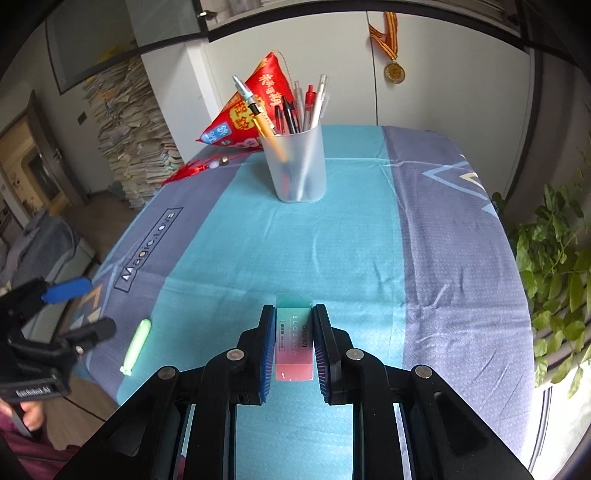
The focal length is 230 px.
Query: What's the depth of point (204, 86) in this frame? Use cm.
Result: That's 57.7 cm.
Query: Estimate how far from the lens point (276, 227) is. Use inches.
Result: 10.4 in, roughly.
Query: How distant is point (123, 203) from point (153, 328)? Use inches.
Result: Close to 81.3 in.
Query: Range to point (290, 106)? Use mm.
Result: About 242 mm from the camera.
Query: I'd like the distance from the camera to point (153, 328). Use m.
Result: It's roughly 0.200 m from the lens.
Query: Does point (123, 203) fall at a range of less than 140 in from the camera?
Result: yes
